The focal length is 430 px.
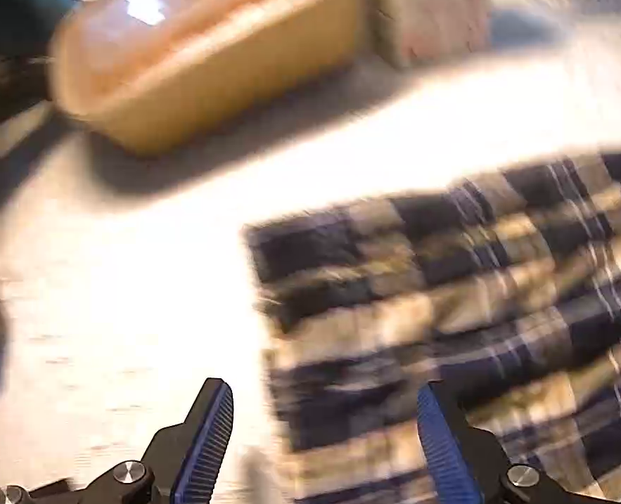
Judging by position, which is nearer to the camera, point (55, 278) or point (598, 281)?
point (598, 281)

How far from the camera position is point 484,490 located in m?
0.068

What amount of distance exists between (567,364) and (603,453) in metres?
0.033

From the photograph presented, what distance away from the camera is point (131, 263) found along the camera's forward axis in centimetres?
18.2

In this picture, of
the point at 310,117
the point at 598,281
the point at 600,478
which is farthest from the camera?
the point at 310,117

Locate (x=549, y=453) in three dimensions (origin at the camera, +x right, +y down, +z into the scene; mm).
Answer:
(74, 61, 108)

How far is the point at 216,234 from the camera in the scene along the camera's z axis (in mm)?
183

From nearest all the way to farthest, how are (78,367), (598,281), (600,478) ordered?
(600,478), (598,281), (78,367)

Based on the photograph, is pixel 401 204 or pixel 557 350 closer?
pixel 557 350

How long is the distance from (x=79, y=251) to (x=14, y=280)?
45mm

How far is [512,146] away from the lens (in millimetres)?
187

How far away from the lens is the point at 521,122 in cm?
19.5

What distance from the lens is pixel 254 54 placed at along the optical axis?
0.184 m

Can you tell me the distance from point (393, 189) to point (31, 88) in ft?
0.685

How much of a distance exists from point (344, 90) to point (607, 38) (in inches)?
8.19

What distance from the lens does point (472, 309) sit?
13.1cm

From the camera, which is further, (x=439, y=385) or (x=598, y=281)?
(x=598, y=281)

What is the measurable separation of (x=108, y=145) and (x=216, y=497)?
20.2cm

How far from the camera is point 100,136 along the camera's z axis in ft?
0.791

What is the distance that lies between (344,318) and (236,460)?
6.1 centimetres

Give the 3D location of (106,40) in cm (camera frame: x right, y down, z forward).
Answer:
(-10.6, -11.1, 18.8)

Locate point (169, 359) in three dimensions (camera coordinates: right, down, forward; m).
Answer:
(-0.054, 0.040, 0.155)

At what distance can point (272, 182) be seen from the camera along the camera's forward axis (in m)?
0.194
